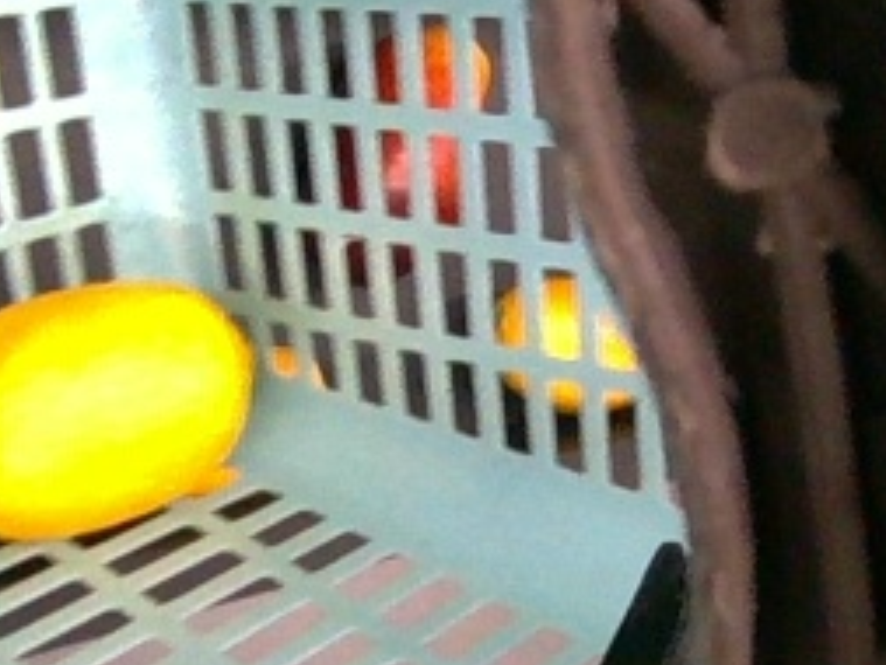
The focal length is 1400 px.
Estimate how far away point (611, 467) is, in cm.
32.0
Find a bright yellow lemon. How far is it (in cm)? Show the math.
Pixel: (82, 414)
Edge pixels: (58, 293), (105, 526)
Span in the image = sqrt((105 - 58)^2 + (526 - 293)^2) = 238 px
True span: about 5.4 cm
Distance from the camera = focal length * true span / span in the image = 1400 * 5.4 / 238 = 31.8 cm
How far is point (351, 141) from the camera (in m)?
0.329
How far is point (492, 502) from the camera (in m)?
0.321
